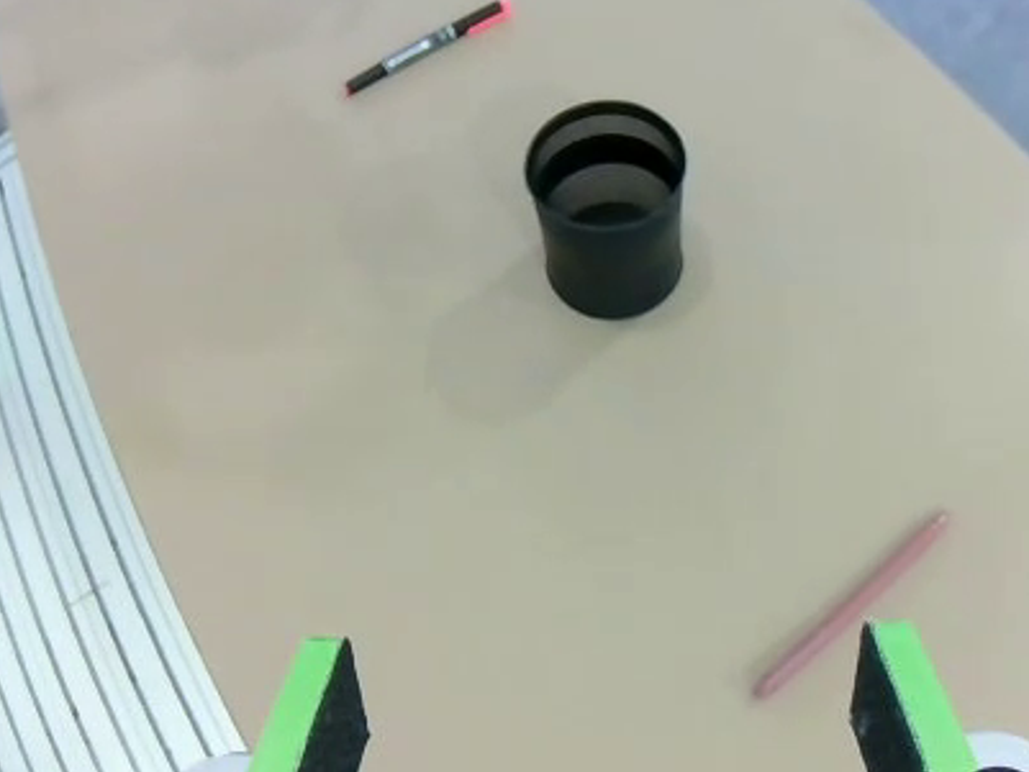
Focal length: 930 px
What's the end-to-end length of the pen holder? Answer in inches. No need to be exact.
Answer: About 5 in.
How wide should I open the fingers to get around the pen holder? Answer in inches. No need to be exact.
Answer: About 3 in.
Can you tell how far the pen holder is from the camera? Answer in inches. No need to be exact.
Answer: About 20 in.
